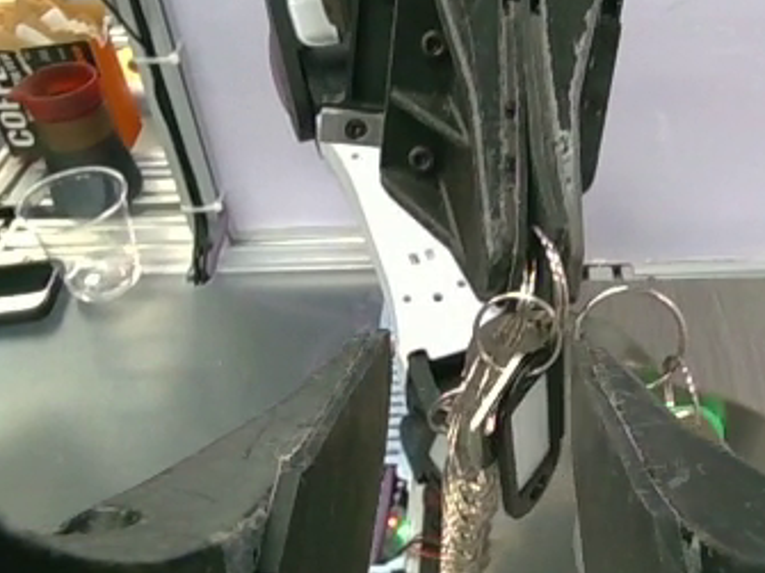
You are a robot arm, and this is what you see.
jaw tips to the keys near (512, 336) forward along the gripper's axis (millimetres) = 17
